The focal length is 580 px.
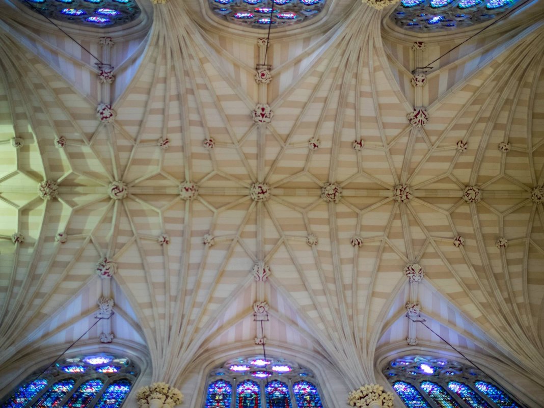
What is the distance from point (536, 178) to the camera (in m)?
23.1

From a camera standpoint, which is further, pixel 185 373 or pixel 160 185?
pixel 160 185

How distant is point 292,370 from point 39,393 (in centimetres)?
812

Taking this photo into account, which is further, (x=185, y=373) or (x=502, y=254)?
(x=502, y=254)

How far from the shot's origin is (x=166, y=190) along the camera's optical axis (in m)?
22.7

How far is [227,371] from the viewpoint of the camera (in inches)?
779

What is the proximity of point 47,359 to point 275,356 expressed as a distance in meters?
7.86

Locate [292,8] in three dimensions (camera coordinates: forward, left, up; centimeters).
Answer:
(2016, -69, 674)

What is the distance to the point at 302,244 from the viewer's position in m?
22.7

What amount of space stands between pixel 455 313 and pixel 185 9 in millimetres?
14335

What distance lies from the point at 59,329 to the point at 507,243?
17.1 meters

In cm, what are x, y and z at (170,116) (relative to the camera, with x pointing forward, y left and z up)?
(2153, 373, 321)

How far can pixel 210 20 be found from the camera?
19.8 meters

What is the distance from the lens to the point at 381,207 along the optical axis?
23.2 m

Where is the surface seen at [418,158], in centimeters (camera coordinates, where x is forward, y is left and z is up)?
(2284, -575, 179)

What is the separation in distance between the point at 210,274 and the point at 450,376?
9.22m

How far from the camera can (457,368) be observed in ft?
66.5

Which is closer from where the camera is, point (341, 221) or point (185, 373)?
point (185, 373)

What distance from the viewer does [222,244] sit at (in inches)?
890

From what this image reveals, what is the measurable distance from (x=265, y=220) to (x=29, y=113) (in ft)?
31.0

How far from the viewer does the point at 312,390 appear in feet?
61.5
